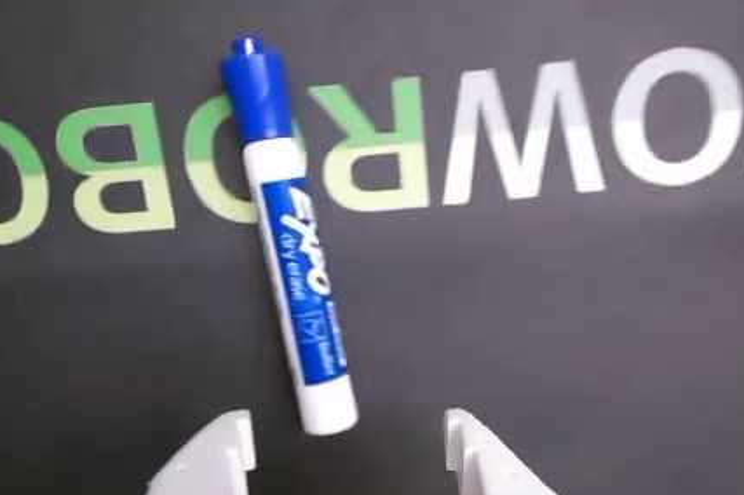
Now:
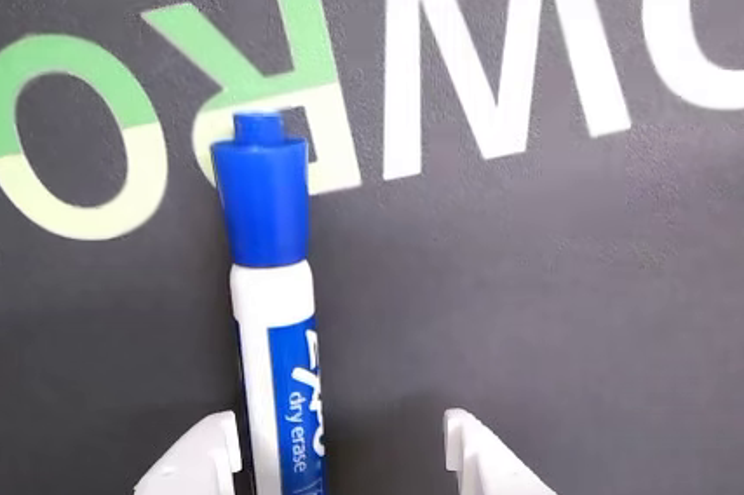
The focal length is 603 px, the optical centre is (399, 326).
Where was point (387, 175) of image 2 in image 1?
[445, 201]
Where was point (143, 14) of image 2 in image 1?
[308, 88]
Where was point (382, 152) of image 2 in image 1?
[444, 187]
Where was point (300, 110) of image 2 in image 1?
[395, 155]
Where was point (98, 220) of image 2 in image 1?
[250, 211]
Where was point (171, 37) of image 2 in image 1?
[323, 103]
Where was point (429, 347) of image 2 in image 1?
[458, 325]
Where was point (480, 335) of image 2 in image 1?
[494, 320]
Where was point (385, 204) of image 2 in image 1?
[441, 222]
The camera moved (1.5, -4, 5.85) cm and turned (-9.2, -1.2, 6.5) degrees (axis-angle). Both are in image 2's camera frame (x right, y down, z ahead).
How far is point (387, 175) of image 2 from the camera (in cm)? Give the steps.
Match in image 1: (445, 201)
Lens distortion: small
Without the rotation = (445, 201) rotated by (9.2, 1.2, -6.5) degrees = (439, 90)
Parallax in y = 90 - 175 = -85 px
Pixels from centre = 90 - 326 = -236 px
Depth = (focal length × move down - pixels from centre × move ahead) / parallax = (603 × (-4) - (-236) × 5.85) / (-85) = (-2412 - (-1380.6)) / (-85) = -1031.4 / (-85) = 12.1 cm
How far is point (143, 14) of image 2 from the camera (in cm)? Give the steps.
Match in image 1: (308, 88)
Lens distortion: small
Without the rotation = (308, 88) rotated by (9.2, 1.2, -6.5) degrees = (280, -19)
Parallax in x = 280 - 143 = 137 px
Pixels from centre = 280 - 399 = -119 px
Depth = (focal length × move right - pixels from centre × move ahead) / parallax = (603 × 1.5 - (-119) × 5.85) / 137 = (904.5 - (-696.15)) / 137 = 1600.65 / 137 = 11.7 cm
